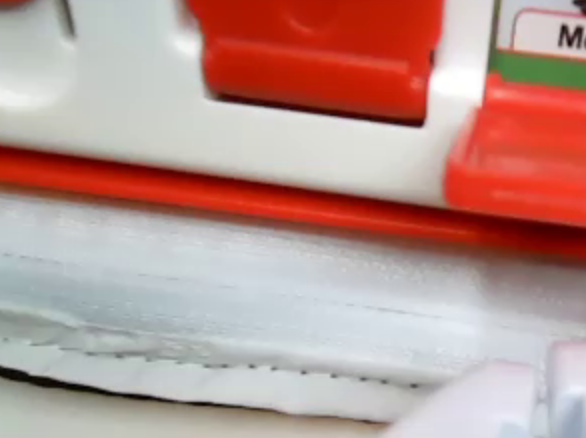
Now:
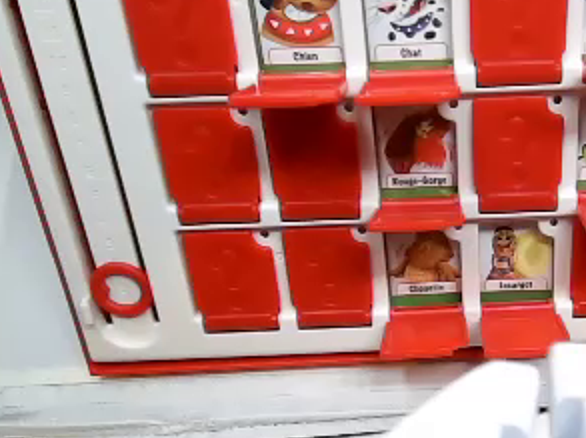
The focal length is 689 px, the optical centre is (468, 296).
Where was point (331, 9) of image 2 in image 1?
out of view
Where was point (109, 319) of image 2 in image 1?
out of view
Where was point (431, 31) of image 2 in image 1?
out of view
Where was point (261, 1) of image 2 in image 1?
out of view
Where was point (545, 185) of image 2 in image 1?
out of view
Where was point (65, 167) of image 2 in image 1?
out of view
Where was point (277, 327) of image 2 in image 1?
[419, 115]
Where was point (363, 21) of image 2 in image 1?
out of view
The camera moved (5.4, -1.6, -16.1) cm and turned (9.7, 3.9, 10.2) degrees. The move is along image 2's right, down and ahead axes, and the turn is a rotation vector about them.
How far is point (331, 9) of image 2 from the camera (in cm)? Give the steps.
In image 1: out of view, so can't triangulate
Estimated depth ≈ 20.2 cm
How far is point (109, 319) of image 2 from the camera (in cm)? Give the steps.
In image 1: out of view, so can't triangulate
Estimated depth ≈ 24.3 cm
